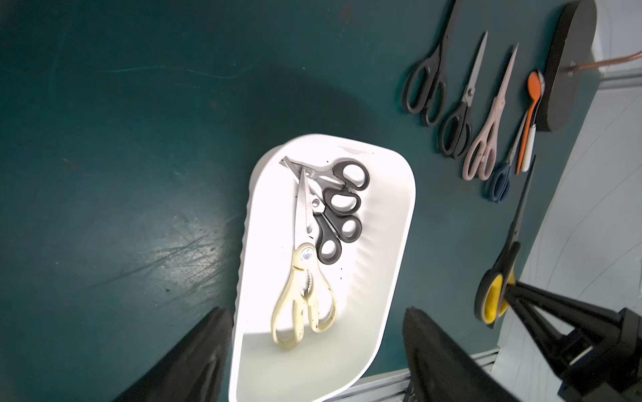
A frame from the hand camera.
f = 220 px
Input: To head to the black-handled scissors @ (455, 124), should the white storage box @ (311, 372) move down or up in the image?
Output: up
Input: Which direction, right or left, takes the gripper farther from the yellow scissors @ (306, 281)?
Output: right
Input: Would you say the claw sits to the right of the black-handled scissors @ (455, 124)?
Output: No
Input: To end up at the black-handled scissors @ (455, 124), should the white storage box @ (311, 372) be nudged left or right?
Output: right
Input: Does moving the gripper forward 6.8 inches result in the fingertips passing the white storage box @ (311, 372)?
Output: Yes
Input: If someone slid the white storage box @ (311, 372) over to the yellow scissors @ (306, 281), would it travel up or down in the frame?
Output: up
